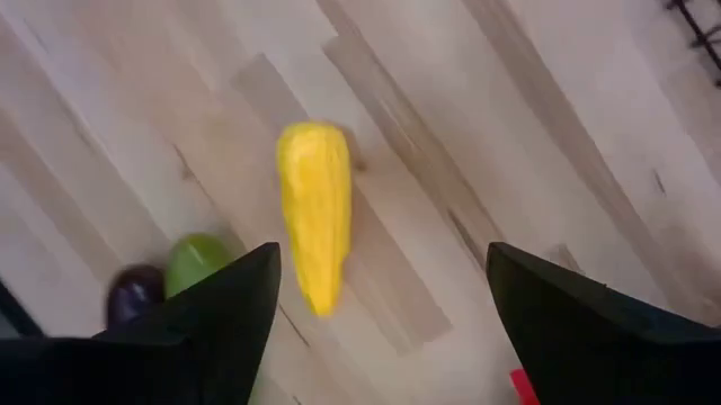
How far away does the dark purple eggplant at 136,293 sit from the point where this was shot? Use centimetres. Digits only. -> 23.6
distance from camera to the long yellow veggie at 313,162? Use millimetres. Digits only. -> 198
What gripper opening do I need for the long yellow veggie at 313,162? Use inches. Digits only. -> 1.5
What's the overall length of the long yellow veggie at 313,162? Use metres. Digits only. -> 0.116
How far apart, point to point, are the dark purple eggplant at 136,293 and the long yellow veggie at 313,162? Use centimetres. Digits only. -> 14.9
